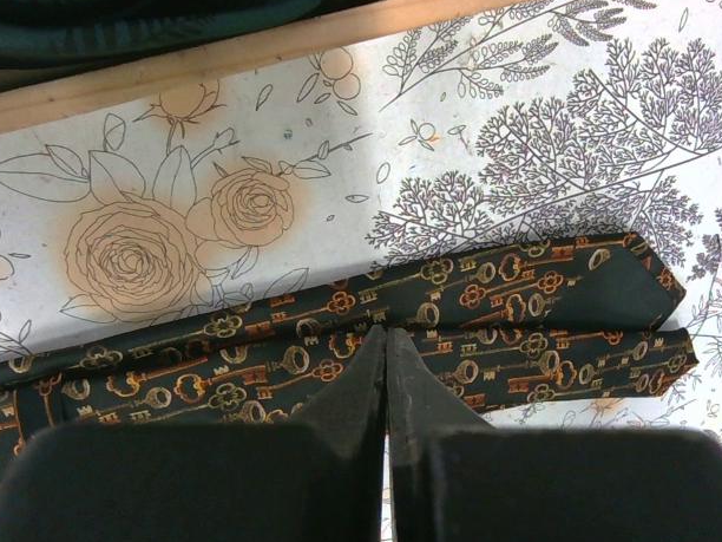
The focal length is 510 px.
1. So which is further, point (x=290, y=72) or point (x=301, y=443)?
My answer is point (x=290, y=72).
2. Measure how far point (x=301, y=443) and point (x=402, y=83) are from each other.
I get 0.150 m.
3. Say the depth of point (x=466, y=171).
Looks like 0.180 m.
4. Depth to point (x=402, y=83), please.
It's about 0.164 m away.
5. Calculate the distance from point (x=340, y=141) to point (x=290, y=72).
They're about 0.025 m apart.
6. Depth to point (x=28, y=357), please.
Depth: 0.170 m.
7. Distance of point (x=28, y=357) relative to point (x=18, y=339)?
Roughly 0.007 m in a straight line.
